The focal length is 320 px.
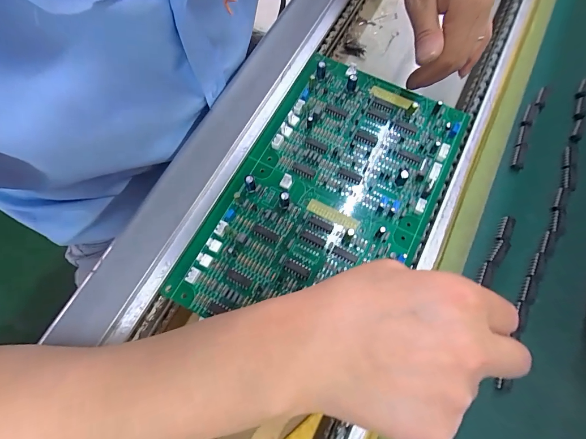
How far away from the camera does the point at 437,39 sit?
9.55 inches

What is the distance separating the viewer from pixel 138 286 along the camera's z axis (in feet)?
0.703

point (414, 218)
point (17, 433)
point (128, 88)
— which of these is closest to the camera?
point (17, 433)

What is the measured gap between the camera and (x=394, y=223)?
24.0cm

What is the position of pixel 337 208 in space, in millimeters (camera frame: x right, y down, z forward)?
(34, -9, 244)

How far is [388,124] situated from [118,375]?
0.250 meters

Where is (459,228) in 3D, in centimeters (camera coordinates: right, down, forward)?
(11.9, 0.6, 22.7)

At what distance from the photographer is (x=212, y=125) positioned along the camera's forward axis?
0.845ft

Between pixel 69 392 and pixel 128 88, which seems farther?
pixel 128 88

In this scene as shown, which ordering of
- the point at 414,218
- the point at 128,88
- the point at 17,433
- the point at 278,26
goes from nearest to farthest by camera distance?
the point at 17,433, the point at 128,88, the point at 414,218, the point at 278,26

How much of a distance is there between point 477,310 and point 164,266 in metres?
0.190

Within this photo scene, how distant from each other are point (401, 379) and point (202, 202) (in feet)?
0.571

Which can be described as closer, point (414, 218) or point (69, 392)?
point (69, 392)

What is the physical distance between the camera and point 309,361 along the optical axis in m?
0.131

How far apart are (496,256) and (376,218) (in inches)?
3.26

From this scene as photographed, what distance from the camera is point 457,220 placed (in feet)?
0.754

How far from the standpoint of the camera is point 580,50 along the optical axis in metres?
0.340

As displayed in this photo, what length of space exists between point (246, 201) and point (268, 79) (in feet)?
0.361

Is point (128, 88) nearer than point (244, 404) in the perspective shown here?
No

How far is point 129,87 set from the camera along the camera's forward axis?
7.84 inches

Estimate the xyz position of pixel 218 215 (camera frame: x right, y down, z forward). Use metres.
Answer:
(-0.057, -0.003, 0.241)

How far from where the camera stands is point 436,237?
231mm

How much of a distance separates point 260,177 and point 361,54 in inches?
11.37
